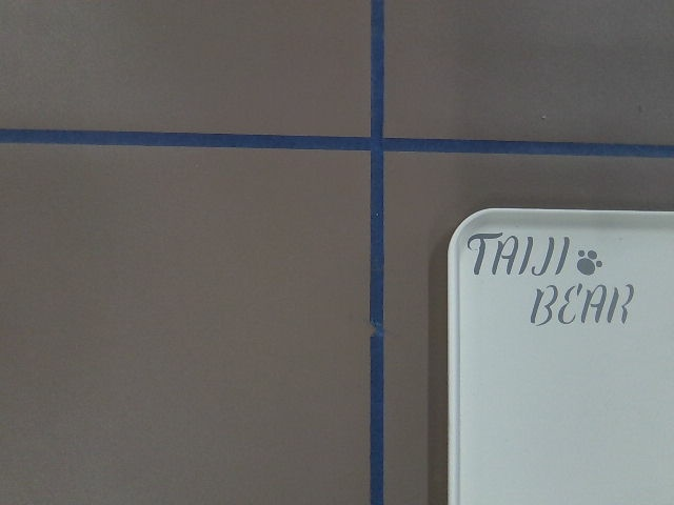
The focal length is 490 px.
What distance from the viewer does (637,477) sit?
36.5 cm

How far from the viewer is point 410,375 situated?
357 millimetres

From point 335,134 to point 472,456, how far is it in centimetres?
25.5

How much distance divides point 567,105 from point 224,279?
0.288 meters

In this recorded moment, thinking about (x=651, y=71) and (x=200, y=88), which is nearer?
(x=200, y=88)

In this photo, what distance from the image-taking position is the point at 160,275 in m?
0.347

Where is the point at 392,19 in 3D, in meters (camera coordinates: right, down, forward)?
(0.041, -0.175, 0.364)

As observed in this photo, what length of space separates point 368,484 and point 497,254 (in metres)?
0.192

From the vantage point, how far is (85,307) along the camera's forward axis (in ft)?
1.125

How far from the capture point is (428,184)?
0.362m

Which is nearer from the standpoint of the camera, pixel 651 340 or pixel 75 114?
pixel 75 114

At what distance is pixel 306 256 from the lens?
13.96 inches

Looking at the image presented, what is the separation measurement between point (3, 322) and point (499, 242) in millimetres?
357

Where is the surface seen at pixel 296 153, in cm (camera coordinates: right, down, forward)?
(-3.0, -7.4, 35.6)

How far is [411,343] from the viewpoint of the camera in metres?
0.358

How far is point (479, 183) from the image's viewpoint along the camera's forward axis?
1.198 feet

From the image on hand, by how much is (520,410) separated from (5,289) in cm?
37.7

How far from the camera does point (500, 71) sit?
369 mm

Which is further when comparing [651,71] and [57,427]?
[651,71]

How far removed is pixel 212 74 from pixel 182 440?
10.32 inches

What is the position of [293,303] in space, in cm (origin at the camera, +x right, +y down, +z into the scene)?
(-3.2, 3.5, 35.3)
